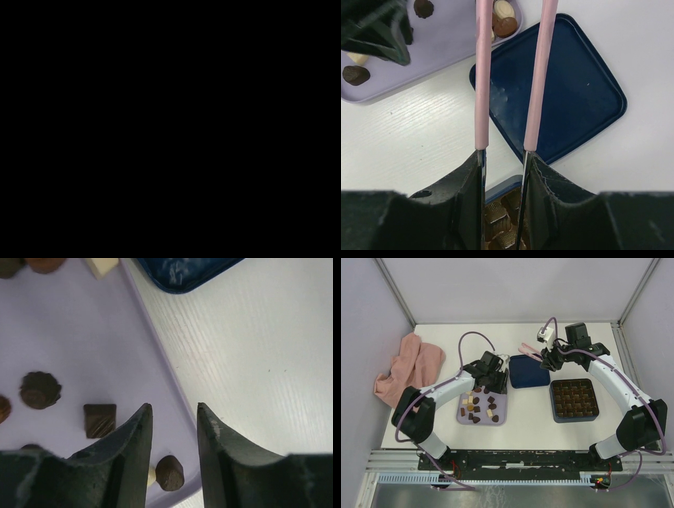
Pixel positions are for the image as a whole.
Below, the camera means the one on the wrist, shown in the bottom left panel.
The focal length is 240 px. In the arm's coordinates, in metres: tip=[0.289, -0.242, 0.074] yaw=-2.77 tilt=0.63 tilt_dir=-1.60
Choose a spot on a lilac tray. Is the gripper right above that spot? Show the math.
Lilac tray: at (106, 343)
Going straight down, the gripper lands at: (154, 376)
Offset right in the image ~ -0.038 m
Offset up in the image ~ 0.032 m
Image right, in the arm's axes = (cos(yaw), sin(yaw)) = (cos(-2.77), sin(-2.77)) = (-0.932, -0.363)
Image up, in the arm's axes = (-sin(yaw), cos(yaw)) = (0.363, -0.932)
Move = offset right * image right + offset up * image up = -0.038 * (-0.932, -0.363) + 0.032 * (0.363, -0.932) = (0.047, -0.016) m
New position = tip + move = (0.289, -0.242) + (0.047, -0.016) = (0.336, -0.258) m
Length of the move = sqrt(0.047**2 + (-0.016)**2) = 0.050 m
Lined up (within 0.02 m)? 0.050 >= 0.02, so no
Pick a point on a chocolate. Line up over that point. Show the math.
Chocolate: at (40, 390)
Going straight down, the gripper lands at: (154, 376)
Offset right in the image ~ -0.089 m
Offset up in the image ~ 0.001 m
Image right, in the arm's axes = (cos(yaw), sin(yaw)) = (cos(-2.77), sin(-2.77)) = (-0.932, -0.363)
Image up, in the arm's axes = (-sin(yaw), cos(yaw)) = (0.363, -0.932)
Move = offset right * image right + offset up * image up = -0.089 * (-0.932, -0.363) + 0.001 * (0.363, -0.932) = (0.083, 0.031) m
New position = tip + move = (0.289, -0.242) + (0.083, 0.031) = (0.372, -0.211) m
Length of the move = sqrt(0.083**2 + 0.031**2) = 0.089 m
Lined up already (within 0.02 m)? 0.089 >= 0.02, so no
